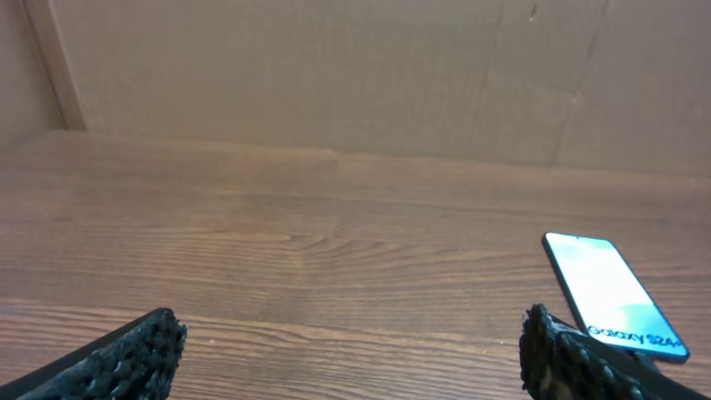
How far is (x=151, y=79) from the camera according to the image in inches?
23.36

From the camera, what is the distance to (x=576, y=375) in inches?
2.99

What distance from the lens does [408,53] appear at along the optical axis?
0.551 m

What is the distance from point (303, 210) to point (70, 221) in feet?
0.869

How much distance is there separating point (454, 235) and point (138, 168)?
0.459 m

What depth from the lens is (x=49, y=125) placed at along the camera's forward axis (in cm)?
63.4

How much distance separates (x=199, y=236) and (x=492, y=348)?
1.024ft

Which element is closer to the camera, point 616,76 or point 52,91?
point 616,76

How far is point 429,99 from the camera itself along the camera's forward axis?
581 millimetres

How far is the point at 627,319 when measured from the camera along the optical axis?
31.2cm

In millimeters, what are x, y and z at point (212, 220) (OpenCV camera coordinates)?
(-169, 23, 422)

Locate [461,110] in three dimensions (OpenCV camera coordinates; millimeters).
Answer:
(171, -147, 587)

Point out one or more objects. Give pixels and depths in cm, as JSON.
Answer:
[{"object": "plain brown board wall", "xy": [332, 67], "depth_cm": 56.7}]

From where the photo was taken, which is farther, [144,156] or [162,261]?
[144,156]

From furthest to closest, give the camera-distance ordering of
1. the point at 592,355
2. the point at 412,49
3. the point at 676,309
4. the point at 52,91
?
the point at 52,91 > the point at 412,49 > the point at 676,309 > the point at 592,355

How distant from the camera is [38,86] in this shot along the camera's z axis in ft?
1.980

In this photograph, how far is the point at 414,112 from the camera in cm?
59.2

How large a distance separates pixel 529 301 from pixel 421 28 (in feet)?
1.333
